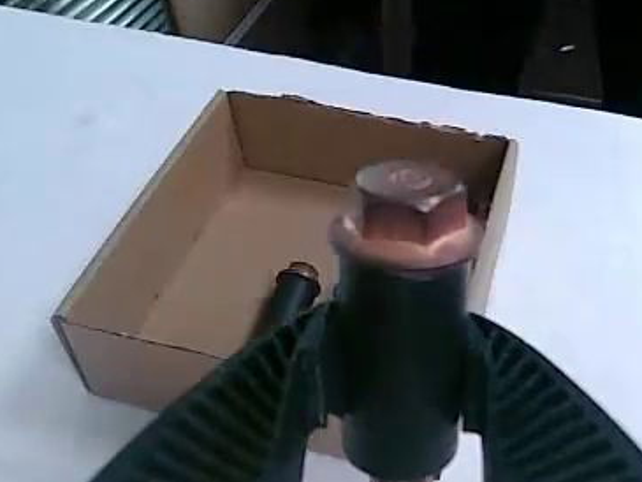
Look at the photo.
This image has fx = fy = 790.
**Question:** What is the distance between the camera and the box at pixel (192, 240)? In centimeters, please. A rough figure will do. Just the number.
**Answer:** 40

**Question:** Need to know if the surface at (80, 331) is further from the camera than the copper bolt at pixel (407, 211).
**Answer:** Yes

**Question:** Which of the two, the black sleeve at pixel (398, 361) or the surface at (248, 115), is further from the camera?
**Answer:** surface at (248, 115)

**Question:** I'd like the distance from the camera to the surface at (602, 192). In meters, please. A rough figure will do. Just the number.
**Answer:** 0.41

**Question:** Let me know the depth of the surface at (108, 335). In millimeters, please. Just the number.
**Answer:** 311

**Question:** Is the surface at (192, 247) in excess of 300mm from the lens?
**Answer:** Yes

